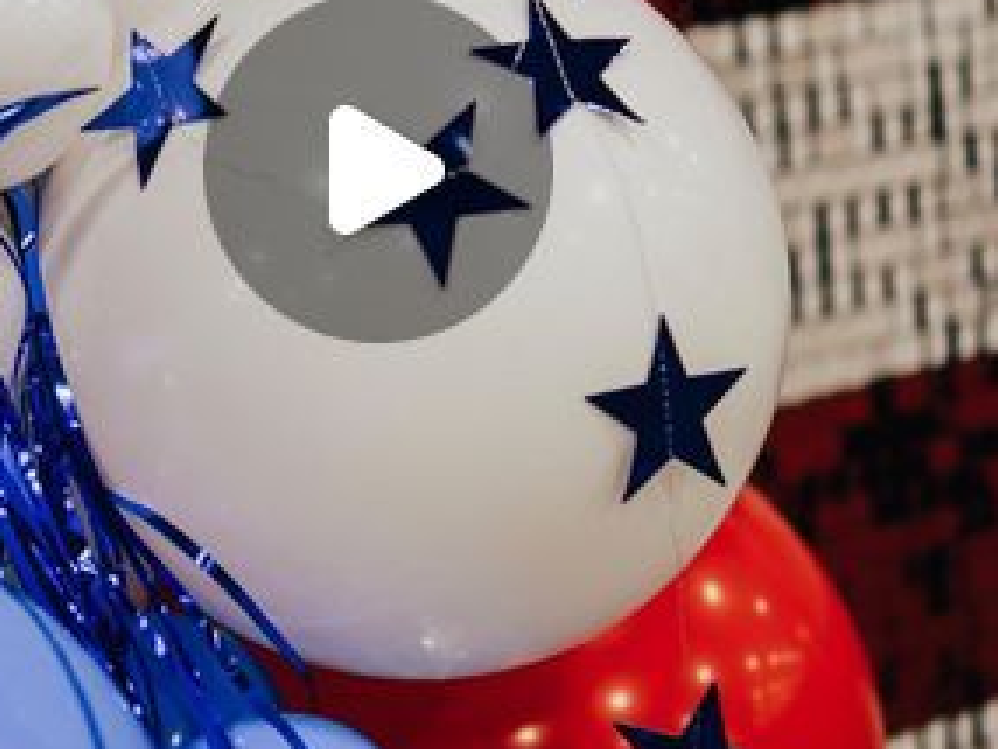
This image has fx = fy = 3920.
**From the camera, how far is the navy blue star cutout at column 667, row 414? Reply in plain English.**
Roughly 4.8 feet from the viewpoint.

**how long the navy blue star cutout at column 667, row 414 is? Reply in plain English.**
I'd put the navy blue star cutout at column 667, row 414 at 0.2 feet.

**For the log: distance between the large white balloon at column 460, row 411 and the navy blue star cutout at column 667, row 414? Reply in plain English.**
0.3 feet or so.

